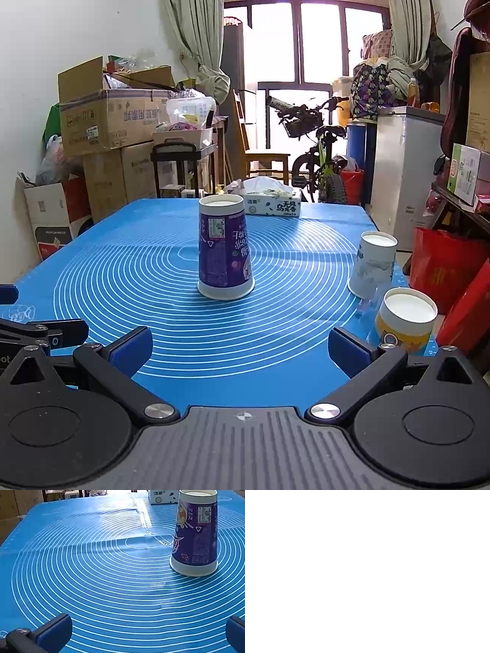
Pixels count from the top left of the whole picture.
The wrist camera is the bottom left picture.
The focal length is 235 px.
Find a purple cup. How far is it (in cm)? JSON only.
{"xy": [194, 532], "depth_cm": 32.9}
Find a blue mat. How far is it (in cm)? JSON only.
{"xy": [103, 575], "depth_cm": 36.6}
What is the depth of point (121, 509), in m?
0.62
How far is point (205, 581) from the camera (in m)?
0.35
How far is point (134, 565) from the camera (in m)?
0.39
